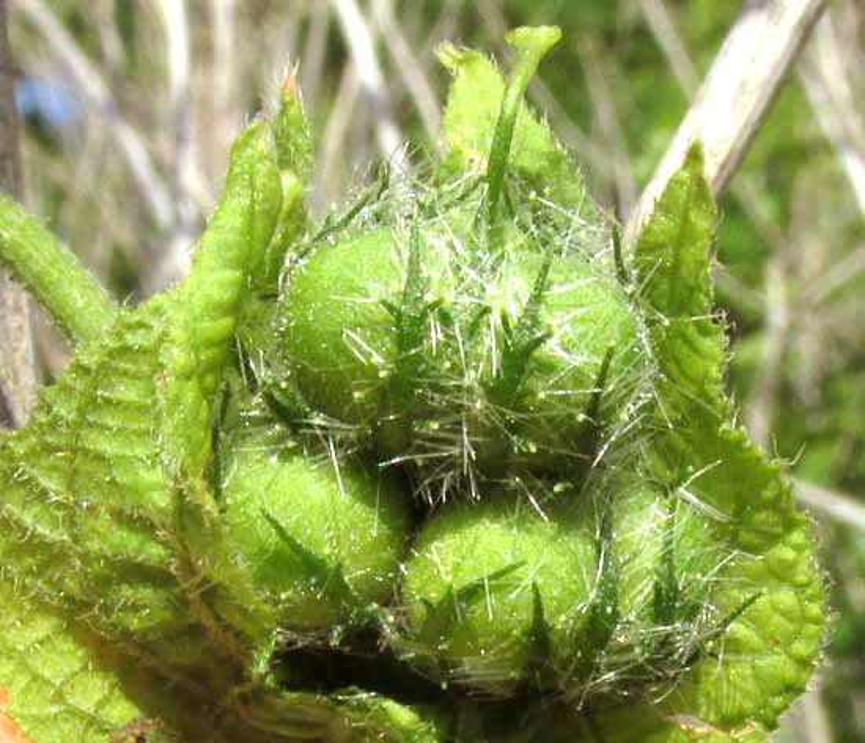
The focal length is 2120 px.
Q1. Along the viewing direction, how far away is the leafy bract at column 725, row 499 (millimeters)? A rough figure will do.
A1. about 54mm

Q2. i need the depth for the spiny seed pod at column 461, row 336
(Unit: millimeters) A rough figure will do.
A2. about 51mm

